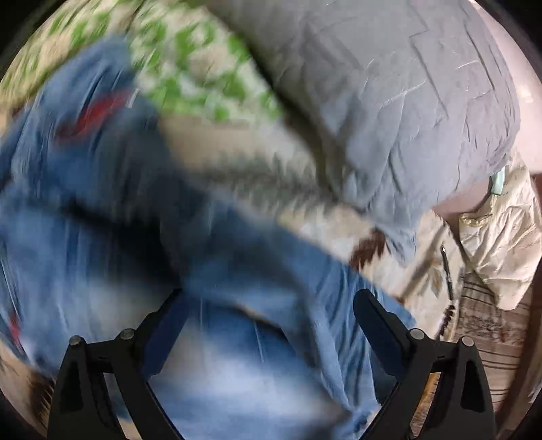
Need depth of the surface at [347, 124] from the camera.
It's about 15.3 cm away.
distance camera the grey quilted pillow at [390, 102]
I'd say 11.8 cm.
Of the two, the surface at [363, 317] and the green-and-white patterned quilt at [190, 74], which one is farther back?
The green-and-white patterned quilt at [190, 74], by depth.
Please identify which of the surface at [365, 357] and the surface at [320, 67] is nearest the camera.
I'd say the surface at [320, 67].
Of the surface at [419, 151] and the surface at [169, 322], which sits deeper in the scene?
The more distant is the surface at [419, 151].
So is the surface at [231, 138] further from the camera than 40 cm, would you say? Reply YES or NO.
NO
